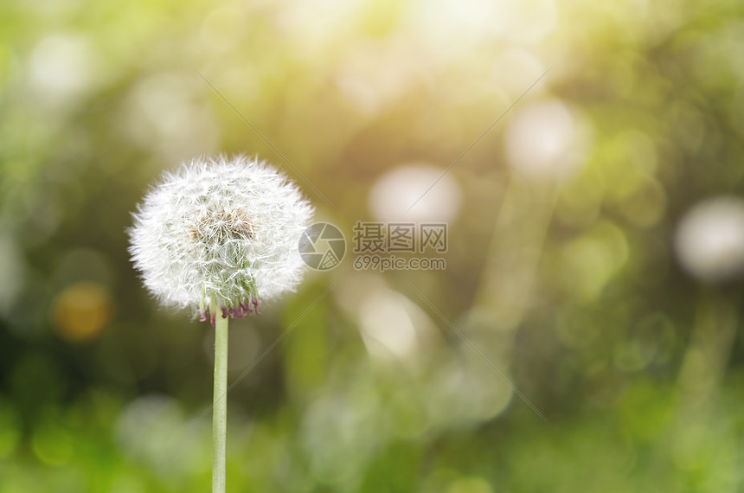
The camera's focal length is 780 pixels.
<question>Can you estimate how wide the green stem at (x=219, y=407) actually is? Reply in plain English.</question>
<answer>About 0.3 centimeters.</answer>
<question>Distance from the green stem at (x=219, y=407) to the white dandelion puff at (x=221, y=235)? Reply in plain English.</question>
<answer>~4.6 centimeters</answer>
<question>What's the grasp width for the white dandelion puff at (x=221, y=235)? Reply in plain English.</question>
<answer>It's about 4.2 centimeters across.</answer>
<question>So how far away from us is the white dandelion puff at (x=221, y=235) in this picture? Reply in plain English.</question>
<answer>Roughly 20.0 centimeters from the viewpoint.</answer>
